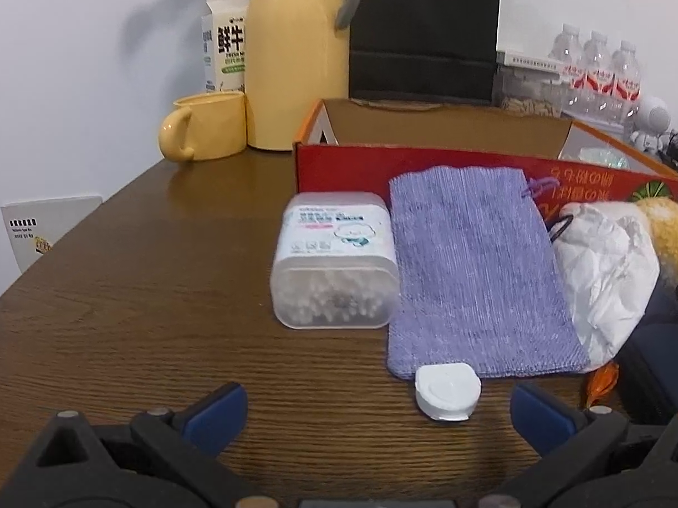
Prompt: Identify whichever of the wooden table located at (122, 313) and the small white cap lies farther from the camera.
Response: Looks like the wooden table.

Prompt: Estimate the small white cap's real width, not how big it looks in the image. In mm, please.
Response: 28 millimetres

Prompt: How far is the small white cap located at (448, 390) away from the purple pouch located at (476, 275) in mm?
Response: ~81 millimetres

